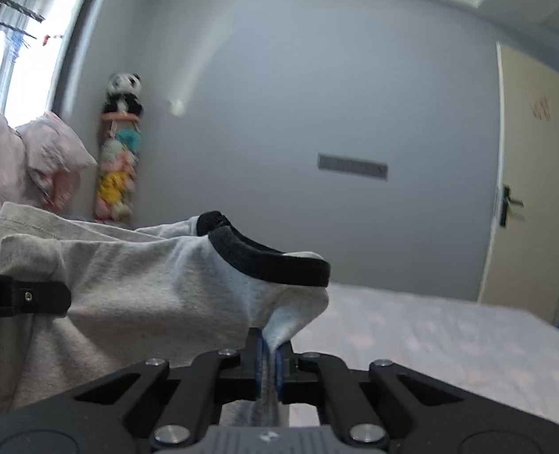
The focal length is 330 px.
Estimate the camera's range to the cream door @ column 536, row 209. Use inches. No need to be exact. 66 inches
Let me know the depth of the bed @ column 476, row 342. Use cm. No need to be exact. 72 centimeters
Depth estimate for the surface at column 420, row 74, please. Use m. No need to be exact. 1.83 meters
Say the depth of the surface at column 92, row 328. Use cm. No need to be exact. 15 centimeters
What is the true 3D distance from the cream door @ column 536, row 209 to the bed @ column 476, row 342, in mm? 1573 millimeters
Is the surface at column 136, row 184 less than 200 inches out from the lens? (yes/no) Yes
